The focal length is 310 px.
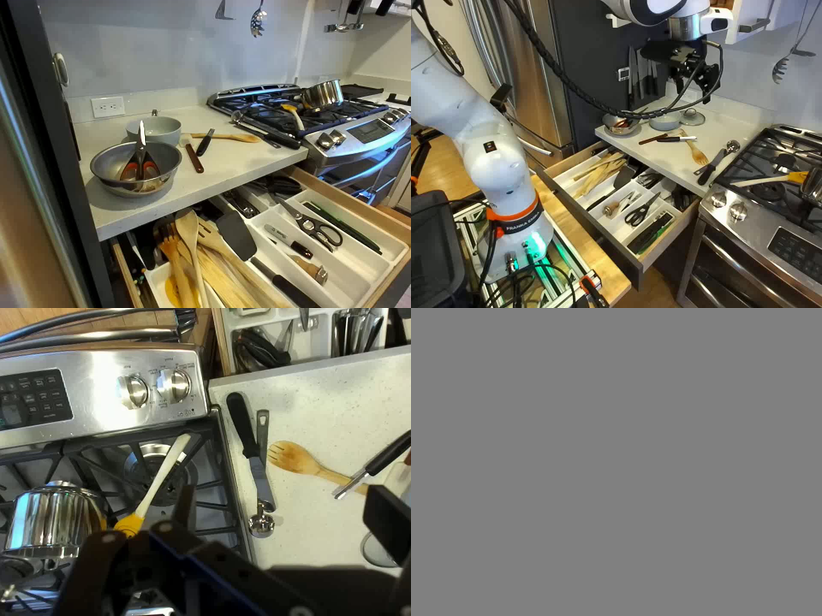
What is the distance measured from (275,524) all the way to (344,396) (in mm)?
320

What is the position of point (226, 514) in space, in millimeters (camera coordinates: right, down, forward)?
(44, 111, 654)

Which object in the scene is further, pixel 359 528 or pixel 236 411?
pixel 359 528

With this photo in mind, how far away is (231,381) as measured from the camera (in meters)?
0.52

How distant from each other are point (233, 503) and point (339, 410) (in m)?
0.26

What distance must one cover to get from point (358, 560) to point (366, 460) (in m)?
0.31

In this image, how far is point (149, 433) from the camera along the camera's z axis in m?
0.55

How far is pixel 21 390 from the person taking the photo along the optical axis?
1.749ft

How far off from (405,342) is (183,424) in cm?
43.2

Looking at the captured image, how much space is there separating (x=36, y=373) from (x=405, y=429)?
63.2 cm

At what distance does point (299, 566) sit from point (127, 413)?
0.56 meters

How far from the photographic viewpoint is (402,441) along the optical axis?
0.55 metres

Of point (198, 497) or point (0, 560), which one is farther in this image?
point (0, 560)

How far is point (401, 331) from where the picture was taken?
556 millimetres

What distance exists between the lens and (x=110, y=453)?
60.1cm

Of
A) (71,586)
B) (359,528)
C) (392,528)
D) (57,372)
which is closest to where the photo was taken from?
(71,586)

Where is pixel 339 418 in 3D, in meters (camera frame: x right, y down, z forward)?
(0.235, -0.075, 0.540)

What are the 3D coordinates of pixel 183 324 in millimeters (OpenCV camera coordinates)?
(-35, -221, 507)

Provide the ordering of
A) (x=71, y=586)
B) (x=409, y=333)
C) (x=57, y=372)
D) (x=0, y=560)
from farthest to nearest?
(x=0, y=560) → (x=409, y=333) → (x=57, y=372) → (x=71, y=586)

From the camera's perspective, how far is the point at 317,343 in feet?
1.97

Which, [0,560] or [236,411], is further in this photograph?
[0,560]

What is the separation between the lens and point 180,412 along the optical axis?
52.1cm

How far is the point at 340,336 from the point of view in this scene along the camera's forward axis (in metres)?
0.59
